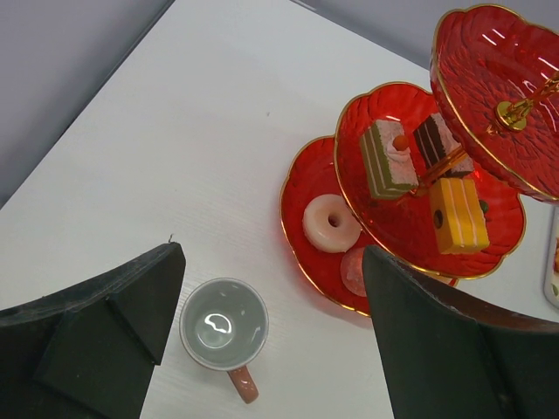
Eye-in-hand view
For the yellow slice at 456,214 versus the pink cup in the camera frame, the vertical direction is up.
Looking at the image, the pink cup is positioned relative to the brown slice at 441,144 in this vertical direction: down.
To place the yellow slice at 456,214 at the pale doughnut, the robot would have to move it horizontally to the left in the image.
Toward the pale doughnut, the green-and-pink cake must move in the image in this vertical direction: down.
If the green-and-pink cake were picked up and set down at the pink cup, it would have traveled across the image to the left.
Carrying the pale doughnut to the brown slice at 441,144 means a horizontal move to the right in the frame.
